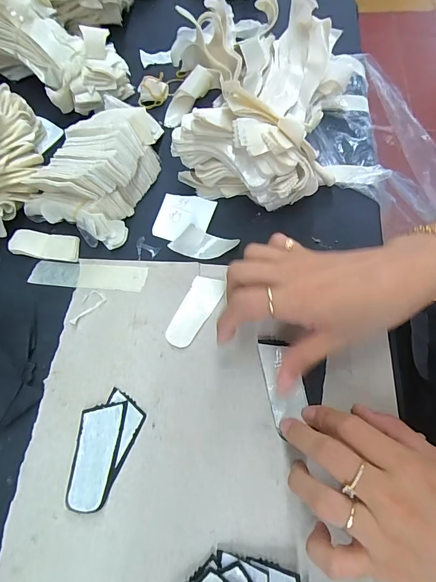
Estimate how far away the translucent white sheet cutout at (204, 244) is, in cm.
33.3
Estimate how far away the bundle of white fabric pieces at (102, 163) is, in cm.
35.4
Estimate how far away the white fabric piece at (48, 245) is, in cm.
34.5
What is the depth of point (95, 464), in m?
0.263
